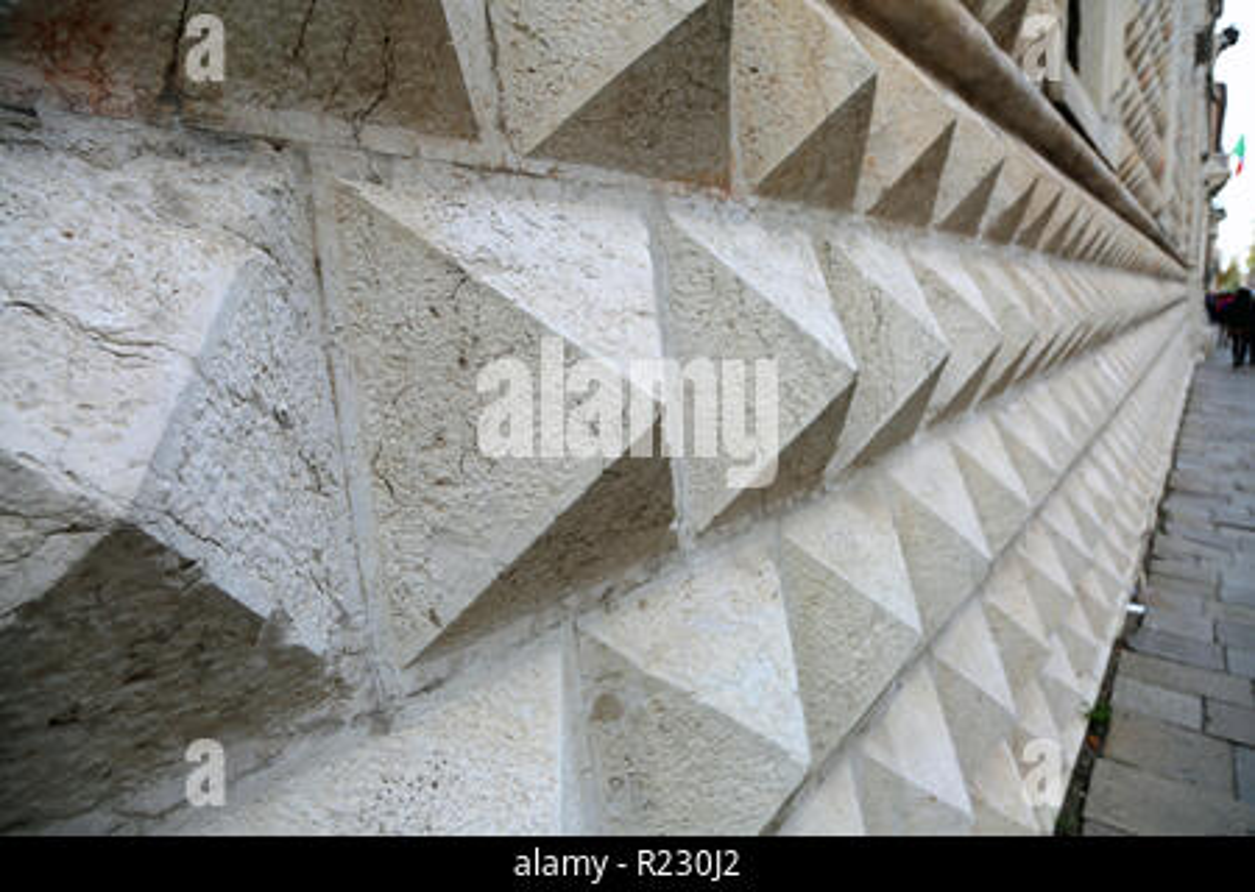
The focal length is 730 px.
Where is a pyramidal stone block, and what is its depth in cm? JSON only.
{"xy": [439, 360], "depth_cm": 64.9}
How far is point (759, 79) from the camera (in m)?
0.95
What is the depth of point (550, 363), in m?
0.69
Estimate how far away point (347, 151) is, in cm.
62.6
